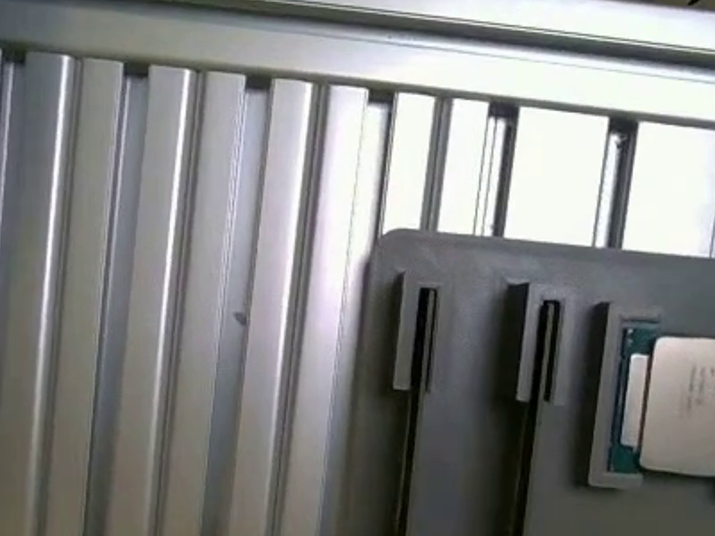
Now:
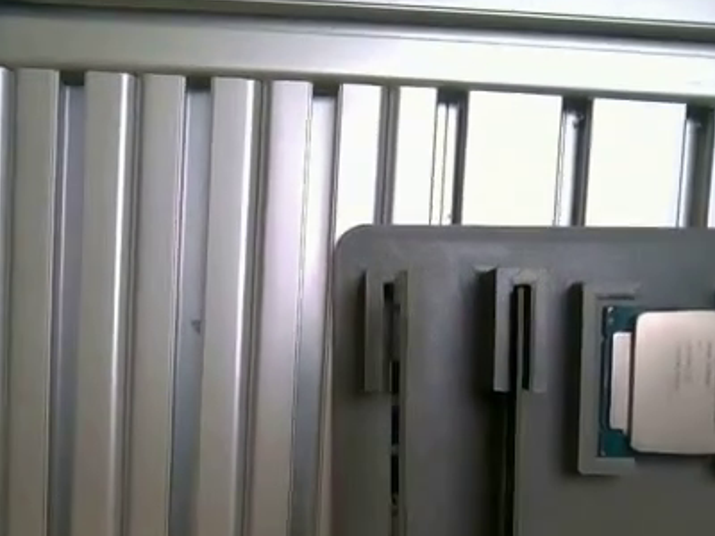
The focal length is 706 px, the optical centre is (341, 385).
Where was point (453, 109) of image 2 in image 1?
[502, 123]
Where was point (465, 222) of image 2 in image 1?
[504, 234]
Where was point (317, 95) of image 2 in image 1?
[372, 101]
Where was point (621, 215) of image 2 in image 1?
[651, 241]
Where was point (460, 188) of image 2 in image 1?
[504, 199]
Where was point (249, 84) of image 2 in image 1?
[307, 87]
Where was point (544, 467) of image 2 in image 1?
[558, 475]
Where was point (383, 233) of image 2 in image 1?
[423, 239]
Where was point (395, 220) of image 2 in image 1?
[439, 226]
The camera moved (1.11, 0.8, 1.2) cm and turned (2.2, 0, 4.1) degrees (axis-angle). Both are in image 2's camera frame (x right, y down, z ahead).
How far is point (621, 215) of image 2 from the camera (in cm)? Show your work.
Match in image 1: (651, 241)
Lens distortion: small
With the camera's turn undone = (651, 241) rotated by (-2.2, 0, -4.1) degrees = (639, 247)
Parallax in y = 247 − 215 = 32 px
Pixels from centre = 247 − 385 = -138 px
Depth = (focal length × move down − pixels from centre × move ahead) / parallax = (706 × 0.8 − (-138) × 1.2) / 32 = (564.8 − (-165.6)) / 32 = 730.4 / 32 = 22.8 cm
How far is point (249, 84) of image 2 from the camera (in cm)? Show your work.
Match in image 1: (307, 87)
Lens distortion: small
With the camera's turn undone = (307, 87) rotated by (-2.2, 0, -4.1) degrees = (288, 122)
Parallax in x = 288 − 249 = 39 px
Pixels from centre = 288 − 341 = -53 px
Depth = (focal length × move right − pixels from centre × move ahead) / parallax = (706 × 1.11 − (-53) × 1.2) / 39 = (783.66 − (-63.6)) / 39 = 847.26 / 39 = 21.7 cm
